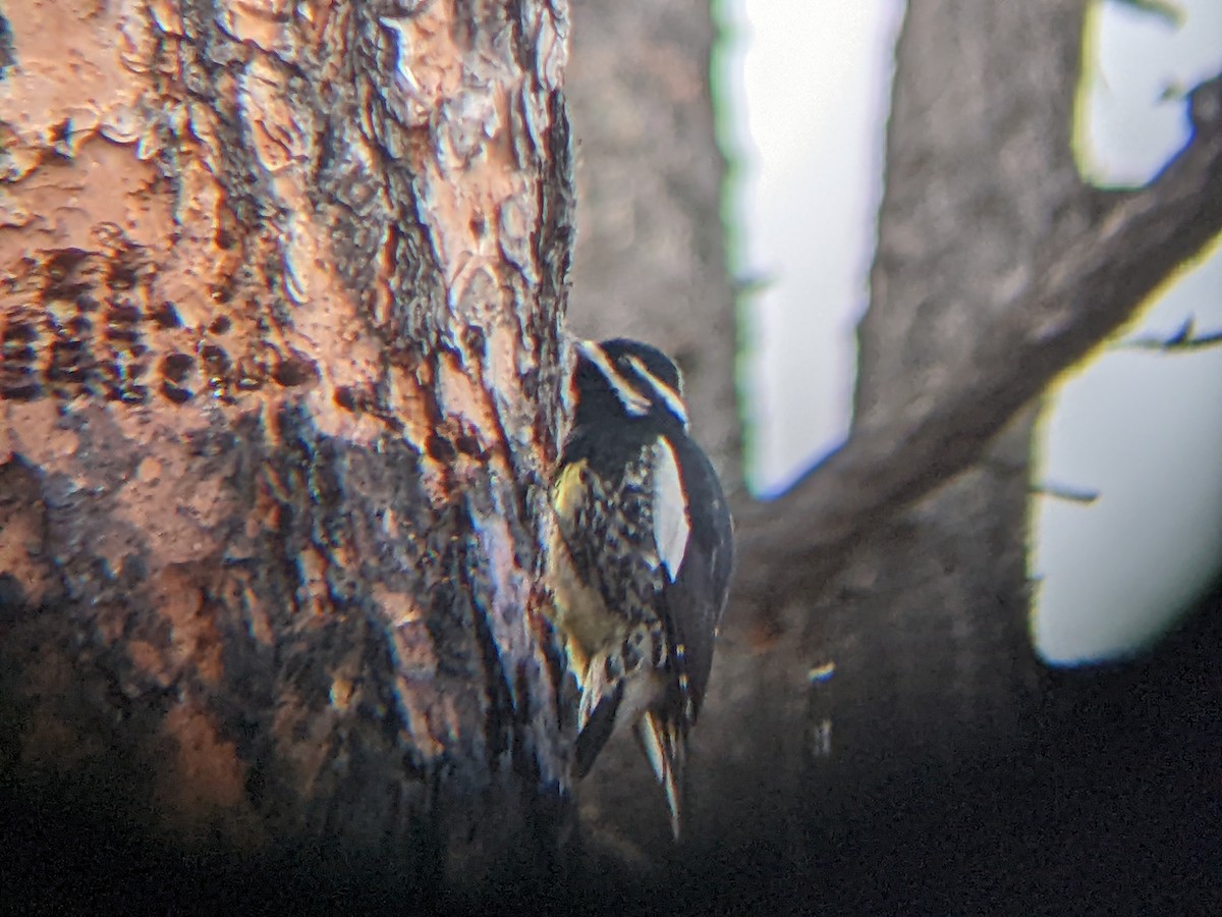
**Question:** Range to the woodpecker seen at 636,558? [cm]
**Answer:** 38.6 centimeters

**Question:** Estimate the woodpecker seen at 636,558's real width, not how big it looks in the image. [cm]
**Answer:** 7.2 centimeters

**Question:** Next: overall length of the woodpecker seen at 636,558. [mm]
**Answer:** 200 millimeters

